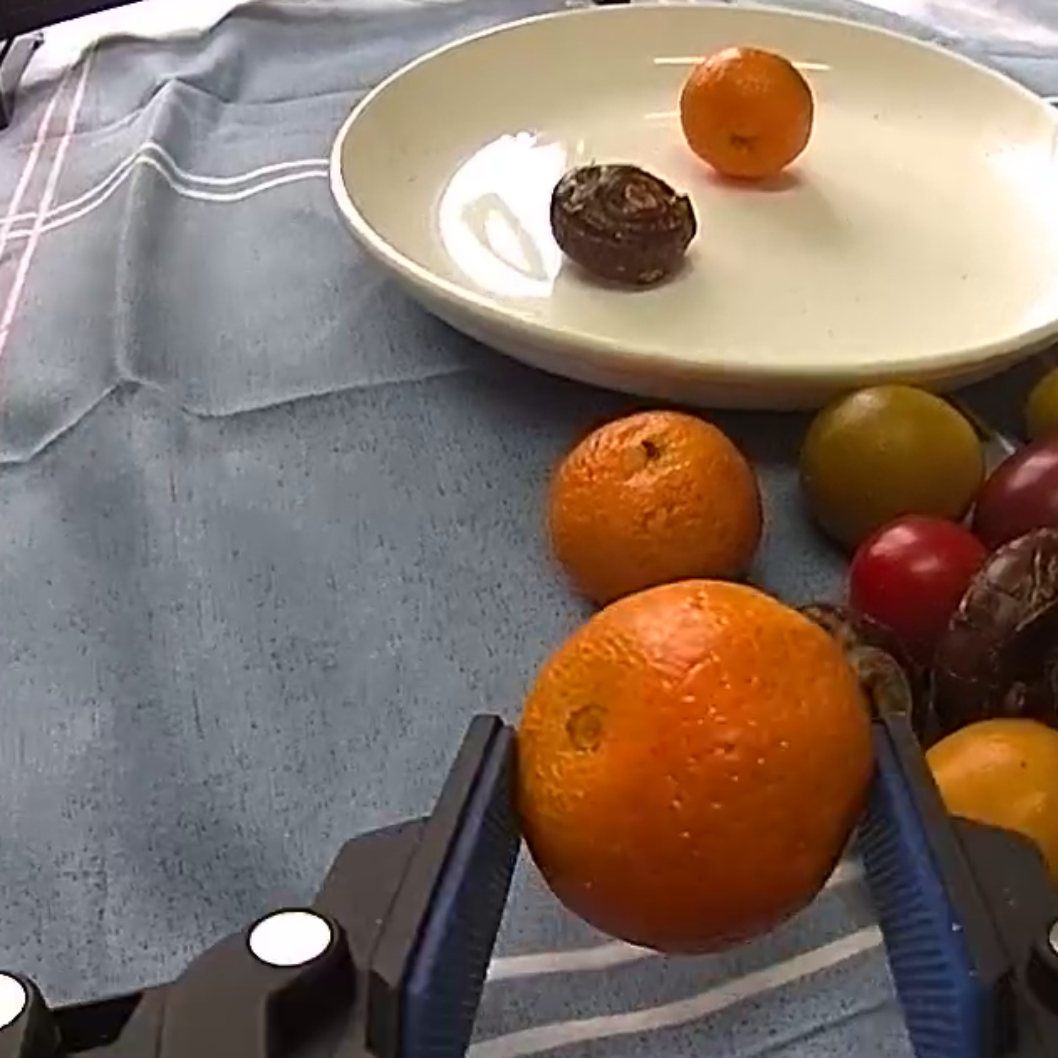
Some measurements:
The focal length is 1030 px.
Would the test x < width / 2 evaluate to true for the small yellow-green round fruit seen at (887, 453)?
a) no b) yes
a
Would denying that the small yellow-green round fruit seen at (887, 453) is to the left of the orange fruit seen at (693, 740) be a mistake?
a) no b) yes
a
Would taping a card over the left half of the image leave the orange fruit seen at (693, 740) mostly uncovered?
a) yes b) no
a
If the items were listed from top to bottom as they appear in the image, would the orange fruit seen at (693, 740) come before the small yellow-green round fruit seen at (887, 453)?
a) no b) yes
a
Zoomed in at the bottom of this image and scrolling up, which of the small yellow-green round fruit seen at (887, 453) or the orange fruit seen at (693, 740) comes into view first?
a) the orange fruit b) the small yellow-green round fruit
a
If the wrist turned the camera away from the white plate seen at (944, 225), would it be turning left or right?
a) right b) left
b
